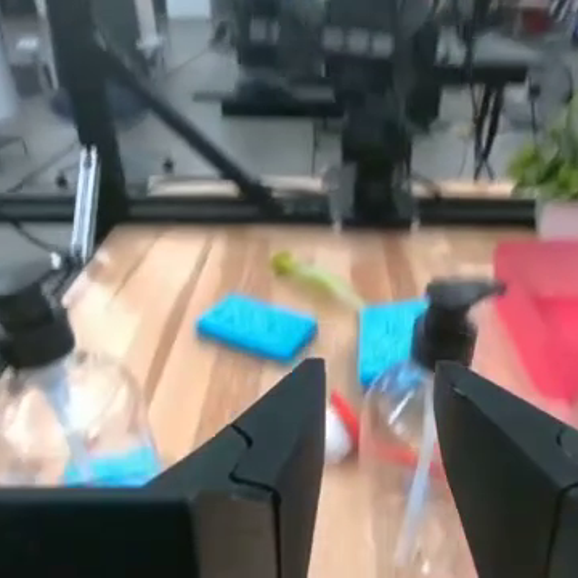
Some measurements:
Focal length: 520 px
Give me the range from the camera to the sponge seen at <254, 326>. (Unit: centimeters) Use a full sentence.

The estimated depth of the sponge seen at <254, 326> from the camera is 50.0 cm.

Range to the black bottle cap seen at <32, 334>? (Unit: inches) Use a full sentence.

The black bottle cap seen at <32, 334> is at a depth of 8.2 in.

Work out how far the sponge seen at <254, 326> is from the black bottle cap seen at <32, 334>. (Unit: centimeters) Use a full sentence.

The black bottle cap seen at <32, 334> lies at a distance from the sponge seen at <254, 326> of about 29.7 cm.

